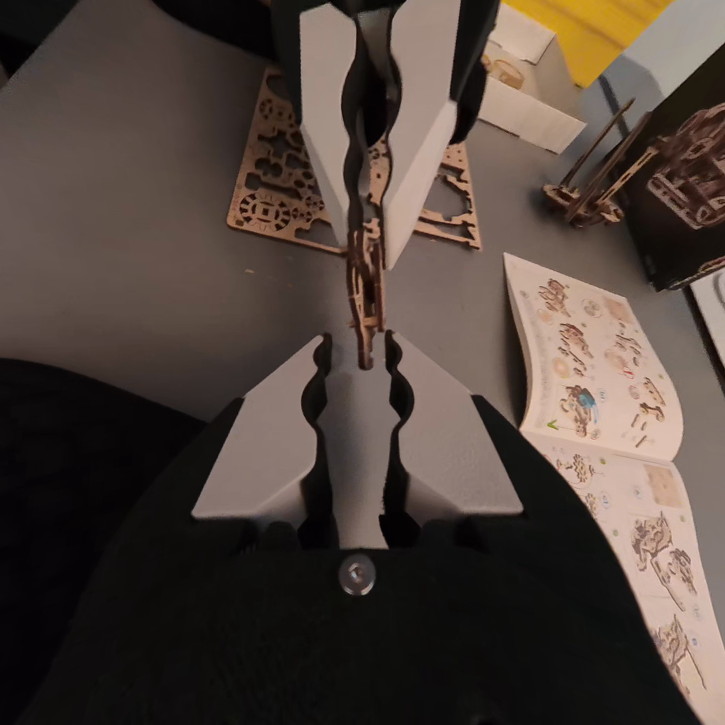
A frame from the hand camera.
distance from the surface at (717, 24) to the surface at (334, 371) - 375.3 cm
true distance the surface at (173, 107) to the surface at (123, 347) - 17.3 cm
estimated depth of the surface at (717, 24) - 201.9 cm
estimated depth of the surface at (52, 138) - 16.8 cm
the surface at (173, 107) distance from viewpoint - 20.2 cm
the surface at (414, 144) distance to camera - 12.0 cm
